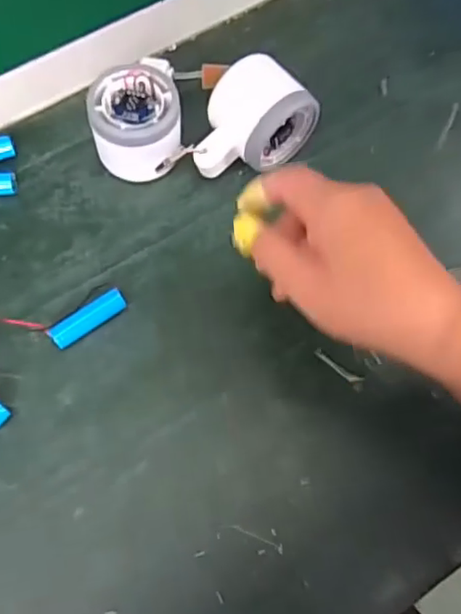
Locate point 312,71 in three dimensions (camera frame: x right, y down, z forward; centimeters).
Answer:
(6.3, -18.0, 45.1)

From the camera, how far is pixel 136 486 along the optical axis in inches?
12.92

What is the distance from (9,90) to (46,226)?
11.8cm

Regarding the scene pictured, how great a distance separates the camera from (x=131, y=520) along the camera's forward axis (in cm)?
32.2

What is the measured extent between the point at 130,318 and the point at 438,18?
346 mm

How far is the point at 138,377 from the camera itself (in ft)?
1.156

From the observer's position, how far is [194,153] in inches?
15.33

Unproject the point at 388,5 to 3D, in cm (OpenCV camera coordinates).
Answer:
(12.6, -24.1, 47.6)

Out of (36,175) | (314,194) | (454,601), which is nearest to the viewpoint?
(314,194)

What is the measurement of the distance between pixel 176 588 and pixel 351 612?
0.321ft

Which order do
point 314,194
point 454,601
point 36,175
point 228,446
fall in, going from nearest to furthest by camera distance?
point 314,194, point 228,446, point 36,175, point 454,601

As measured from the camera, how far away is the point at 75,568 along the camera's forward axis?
0.310 m

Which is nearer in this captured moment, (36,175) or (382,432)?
(382,432)

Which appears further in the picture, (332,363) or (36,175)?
(36,175)

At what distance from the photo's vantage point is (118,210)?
1.303 feet

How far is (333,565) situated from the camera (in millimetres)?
322

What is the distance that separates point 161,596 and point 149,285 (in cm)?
18.9

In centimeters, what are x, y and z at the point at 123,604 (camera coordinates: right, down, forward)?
(-5.9, 16.4, 30.6)

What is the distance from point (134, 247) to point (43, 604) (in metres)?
0.225

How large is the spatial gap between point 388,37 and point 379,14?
0.075 feet

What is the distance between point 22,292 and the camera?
1.217ft

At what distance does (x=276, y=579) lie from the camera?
31.5 centimetres

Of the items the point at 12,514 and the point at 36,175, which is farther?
the point at 36,175
